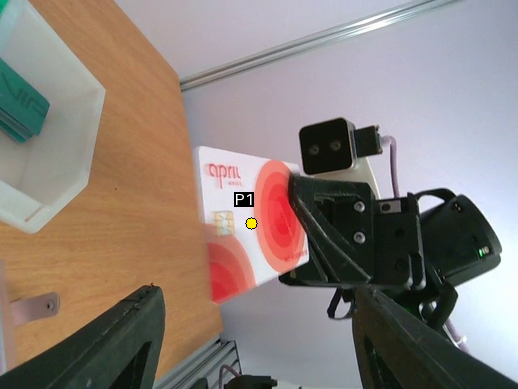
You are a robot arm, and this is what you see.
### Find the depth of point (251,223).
12.9 centimetres

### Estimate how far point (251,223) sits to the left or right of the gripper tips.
Left: 0.3 centimetres

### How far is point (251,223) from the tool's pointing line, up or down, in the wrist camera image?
Up: 0.4 centimetres

